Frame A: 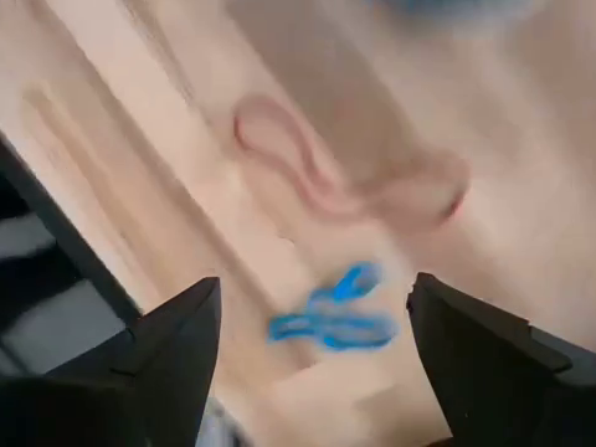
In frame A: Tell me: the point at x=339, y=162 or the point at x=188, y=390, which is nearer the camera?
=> The point at x=188, y=390.
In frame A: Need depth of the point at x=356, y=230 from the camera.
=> 24.5 cm.
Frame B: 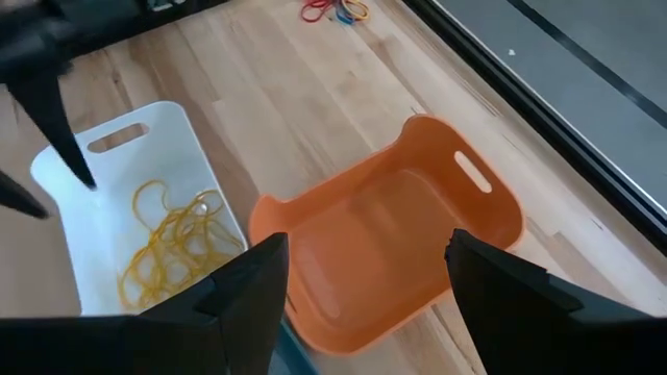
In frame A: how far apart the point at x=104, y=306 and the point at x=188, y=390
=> 26.4 cm.
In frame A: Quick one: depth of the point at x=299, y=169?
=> 24.1 cm.
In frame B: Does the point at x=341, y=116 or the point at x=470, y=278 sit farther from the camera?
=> The point at x=341, y=116.
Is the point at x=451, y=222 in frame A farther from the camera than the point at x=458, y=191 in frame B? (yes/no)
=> No.
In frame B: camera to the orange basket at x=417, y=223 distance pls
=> 35.3 cm.
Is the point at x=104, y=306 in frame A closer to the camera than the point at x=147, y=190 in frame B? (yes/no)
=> Yes.
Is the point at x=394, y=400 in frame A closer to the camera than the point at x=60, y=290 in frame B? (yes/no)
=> Yes.
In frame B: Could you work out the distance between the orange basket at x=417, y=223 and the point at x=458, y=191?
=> 5.2 cm.
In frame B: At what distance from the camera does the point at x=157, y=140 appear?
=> 34.9 cm.
